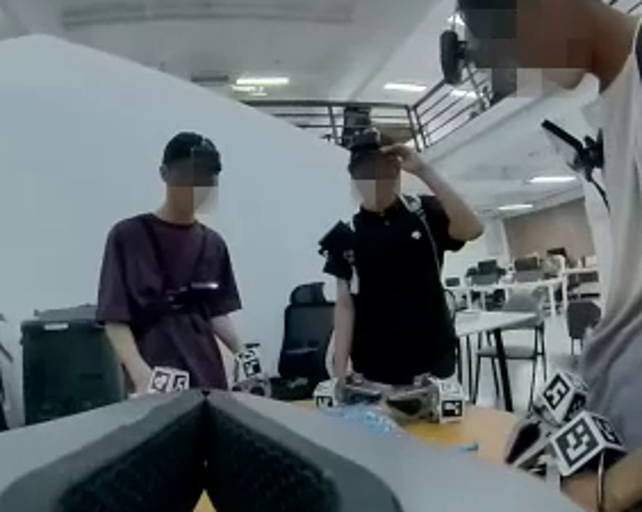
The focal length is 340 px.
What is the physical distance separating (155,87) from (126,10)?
333.8 centimetres

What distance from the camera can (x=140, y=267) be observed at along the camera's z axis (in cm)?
92.7

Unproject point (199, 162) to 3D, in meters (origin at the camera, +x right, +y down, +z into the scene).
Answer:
(-0.344, -0.272, 0.924)

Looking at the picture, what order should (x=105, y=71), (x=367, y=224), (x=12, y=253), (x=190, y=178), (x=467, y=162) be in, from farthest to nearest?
(x=467, y=162) → (x=105, y=71) → (x=12, y=253) → (x=367, y=224) → (x=190, y=178)

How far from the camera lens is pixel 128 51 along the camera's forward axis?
4.86 metres

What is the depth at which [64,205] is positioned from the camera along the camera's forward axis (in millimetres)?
2028

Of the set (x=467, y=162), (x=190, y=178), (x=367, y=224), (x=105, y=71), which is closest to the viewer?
(x=190, y=178)

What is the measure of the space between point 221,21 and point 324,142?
12.295ft

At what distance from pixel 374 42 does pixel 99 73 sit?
16.589ft

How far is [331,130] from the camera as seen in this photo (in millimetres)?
4744

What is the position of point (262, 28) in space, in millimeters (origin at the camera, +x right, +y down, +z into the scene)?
(-799, -3894, 5124)

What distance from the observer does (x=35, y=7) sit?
9.949 feet

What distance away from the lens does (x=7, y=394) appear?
149.1 centimetres

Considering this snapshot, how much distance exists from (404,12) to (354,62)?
1401 mm

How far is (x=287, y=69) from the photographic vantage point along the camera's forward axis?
6213 millimetres

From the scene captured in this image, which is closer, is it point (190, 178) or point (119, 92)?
point (190, 178)

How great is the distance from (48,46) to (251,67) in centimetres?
447.5

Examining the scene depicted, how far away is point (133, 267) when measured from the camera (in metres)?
0.92

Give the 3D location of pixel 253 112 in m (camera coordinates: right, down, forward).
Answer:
(-0.528, -1.221, 2.732)

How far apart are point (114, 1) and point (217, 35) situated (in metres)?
1.84

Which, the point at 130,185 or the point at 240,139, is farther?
the point at 240,139

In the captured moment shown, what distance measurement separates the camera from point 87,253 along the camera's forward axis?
2.07 m

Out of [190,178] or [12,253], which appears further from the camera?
[12,253]
